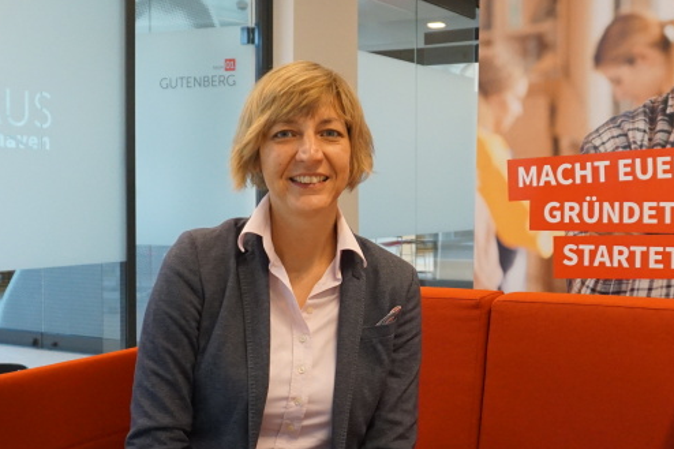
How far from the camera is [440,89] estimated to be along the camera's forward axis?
25.0 ft

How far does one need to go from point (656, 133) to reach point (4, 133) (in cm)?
278

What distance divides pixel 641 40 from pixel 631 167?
0.45m

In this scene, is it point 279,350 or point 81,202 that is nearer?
point 279,350

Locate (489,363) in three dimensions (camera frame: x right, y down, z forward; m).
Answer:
(0.37, 0.34, 2.17)

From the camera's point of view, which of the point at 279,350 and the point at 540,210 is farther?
the point at 540,210

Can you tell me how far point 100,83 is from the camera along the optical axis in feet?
15.3

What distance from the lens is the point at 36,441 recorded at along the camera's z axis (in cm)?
175

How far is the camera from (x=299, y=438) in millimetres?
1731

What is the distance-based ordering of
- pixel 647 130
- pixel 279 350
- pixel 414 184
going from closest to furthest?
pixel 279 350 → pixel 647 130 → pixel 414 184

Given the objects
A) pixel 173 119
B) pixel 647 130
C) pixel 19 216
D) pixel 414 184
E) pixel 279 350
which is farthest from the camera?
pixel 414 184

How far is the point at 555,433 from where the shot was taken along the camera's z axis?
2.04 metres

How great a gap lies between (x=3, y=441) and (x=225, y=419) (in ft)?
1.31

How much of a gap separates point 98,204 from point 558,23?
254 cm

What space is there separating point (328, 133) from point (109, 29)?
3.17m

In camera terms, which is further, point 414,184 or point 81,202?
point 414,184

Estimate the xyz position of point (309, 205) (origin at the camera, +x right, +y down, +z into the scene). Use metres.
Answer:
(-0.05, -0.04, 1.78)

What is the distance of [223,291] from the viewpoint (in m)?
1.74

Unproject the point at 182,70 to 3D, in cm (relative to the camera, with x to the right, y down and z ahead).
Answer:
(-88, -89, 529)

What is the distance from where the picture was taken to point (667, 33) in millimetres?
3032

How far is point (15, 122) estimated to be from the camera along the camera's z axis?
164 inches

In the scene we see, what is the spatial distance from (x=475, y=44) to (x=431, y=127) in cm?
115

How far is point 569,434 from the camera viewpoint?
202cm
